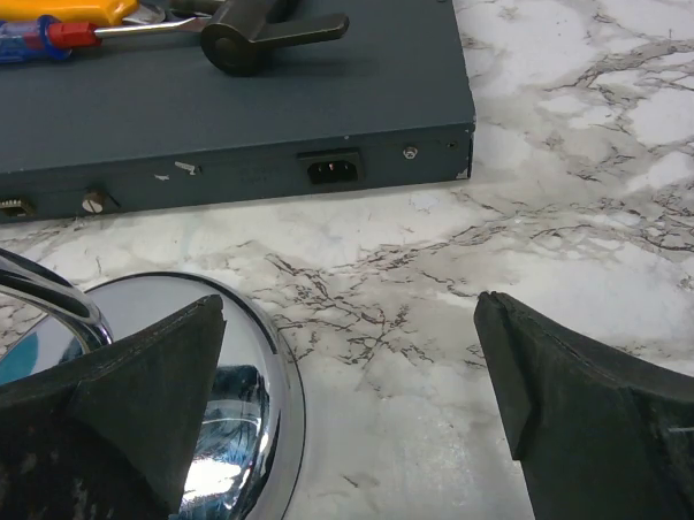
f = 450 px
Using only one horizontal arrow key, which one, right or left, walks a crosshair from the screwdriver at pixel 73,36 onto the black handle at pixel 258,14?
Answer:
right
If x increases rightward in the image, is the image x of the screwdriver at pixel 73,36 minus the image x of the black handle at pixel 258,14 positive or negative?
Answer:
negative
